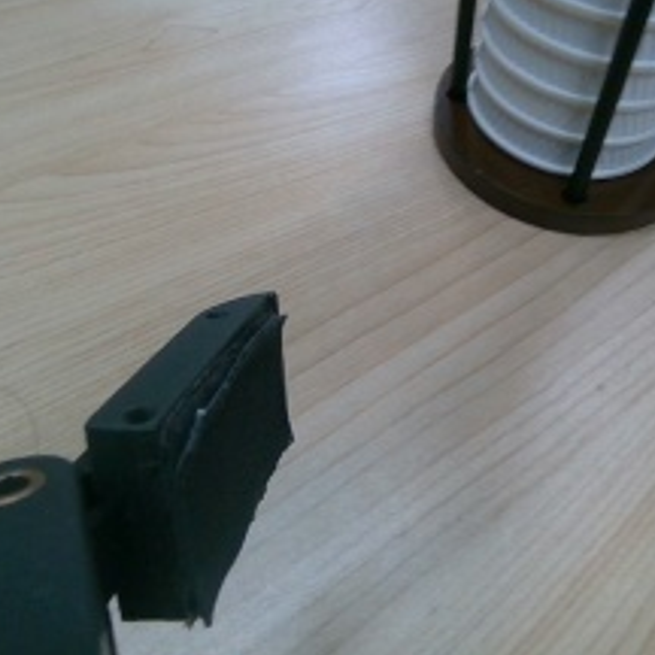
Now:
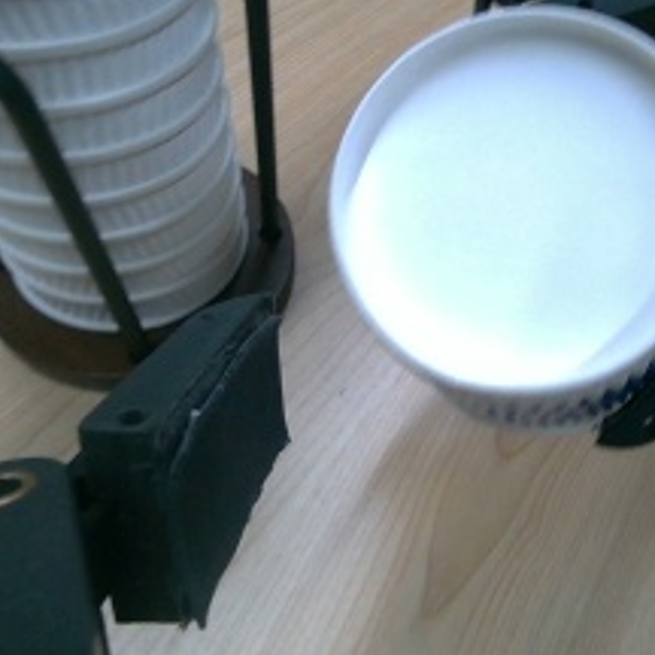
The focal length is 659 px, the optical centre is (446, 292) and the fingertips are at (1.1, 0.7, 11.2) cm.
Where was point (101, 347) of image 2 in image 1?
[538, 182]
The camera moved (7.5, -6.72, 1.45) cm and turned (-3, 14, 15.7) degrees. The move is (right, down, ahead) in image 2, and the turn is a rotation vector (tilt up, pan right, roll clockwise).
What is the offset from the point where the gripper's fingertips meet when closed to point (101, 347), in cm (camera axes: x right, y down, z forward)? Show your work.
Match in image 1: (538, 182)
Lens distortion: small
Without the rotation = (538, 182) rotated by (3, -14, -15.7) degrees = (340, 147)
Shift in x = 340 - 101 = 239 px
Pixels from centre = 340 - 446 = -106 px
Depth = (focal length · move right - pixels from centre · move ahead) / shift = (659 · 7.5 - (-106) · 1.45) / 239 = (4942.5 - (-153.7)) / 239 = 5096.2 / 239 = 21.3 cm
Right of the camera = (x - centre x) · depth / focal length = (101 - 446) · 21.3 / 659 = -11.2 cm
Down from the camera = (y - centre y) · depth / focal length = (347 - 292) · 21.3 / 659 = 1.8 cm
Offset = (right, down, depth) - fingertips = (-11.2, 1.8, 21.3) - (1.1, 0.7, 11.2) = (-12.3, 1.1, 10.1) cm
Is that point where the fingertips would close? no
